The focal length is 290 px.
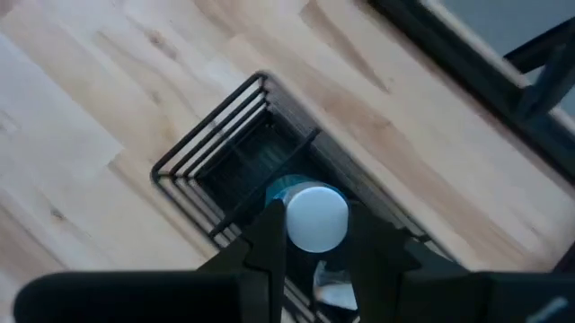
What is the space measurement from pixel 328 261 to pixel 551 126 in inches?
7.84

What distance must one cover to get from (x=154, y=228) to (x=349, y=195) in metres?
0.157

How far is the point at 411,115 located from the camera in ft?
0.794

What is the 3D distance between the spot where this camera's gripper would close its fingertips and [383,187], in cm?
14.4

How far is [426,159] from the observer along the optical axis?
9.43 inches

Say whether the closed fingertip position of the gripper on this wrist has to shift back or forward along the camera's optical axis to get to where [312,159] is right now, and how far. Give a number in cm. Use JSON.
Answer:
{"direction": "forward", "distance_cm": 12.6}

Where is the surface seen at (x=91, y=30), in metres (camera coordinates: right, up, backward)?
(-0.163, 0.110, -0.240)

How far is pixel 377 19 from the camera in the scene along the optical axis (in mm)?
248

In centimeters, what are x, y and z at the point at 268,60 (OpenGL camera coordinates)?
(-1.6, 8.5, -24.2)

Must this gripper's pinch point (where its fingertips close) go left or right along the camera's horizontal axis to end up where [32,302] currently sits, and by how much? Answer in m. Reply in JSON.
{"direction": "left", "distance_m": 0.041}

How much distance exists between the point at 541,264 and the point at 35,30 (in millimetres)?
456

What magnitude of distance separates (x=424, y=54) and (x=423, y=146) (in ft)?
0.259

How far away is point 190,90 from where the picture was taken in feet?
0.783

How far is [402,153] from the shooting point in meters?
0.239

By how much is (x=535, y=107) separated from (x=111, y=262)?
1.120 ft

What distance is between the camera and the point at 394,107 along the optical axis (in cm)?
24.2

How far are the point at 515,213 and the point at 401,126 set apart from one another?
11.7 centimetres

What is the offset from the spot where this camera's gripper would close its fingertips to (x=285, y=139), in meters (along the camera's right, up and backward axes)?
(-0.012, 0.037, -0.126)

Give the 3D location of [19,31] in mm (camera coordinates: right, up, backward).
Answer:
(-220, 107, -238)

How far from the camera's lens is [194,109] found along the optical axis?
23.7 centimetres

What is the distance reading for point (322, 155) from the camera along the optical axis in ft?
0.772

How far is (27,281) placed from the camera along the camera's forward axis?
223 mm
